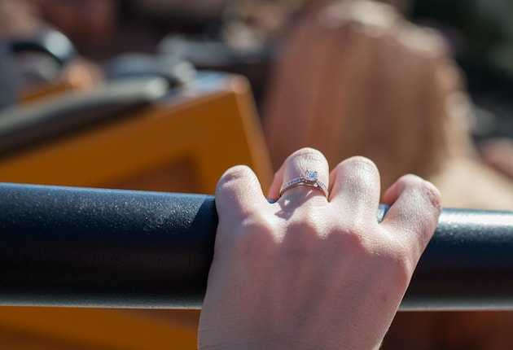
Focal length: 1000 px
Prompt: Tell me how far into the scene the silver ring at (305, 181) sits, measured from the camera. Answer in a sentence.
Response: That's 406 mm.

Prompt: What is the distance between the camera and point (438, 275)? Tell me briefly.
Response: Somewhere near 402 mm.

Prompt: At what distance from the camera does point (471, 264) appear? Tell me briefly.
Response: Close to 404 mm.

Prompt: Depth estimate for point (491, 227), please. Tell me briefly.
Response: 414 mm, roughly.

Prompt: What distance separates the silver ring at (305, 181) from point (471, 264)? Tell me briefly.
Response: Close to 75 mm.

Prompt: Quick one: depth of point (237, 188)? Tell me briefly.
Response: 399 mm from the camera.

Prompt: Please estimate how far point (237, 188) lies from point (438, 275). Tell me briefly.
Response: Around 88 mm.

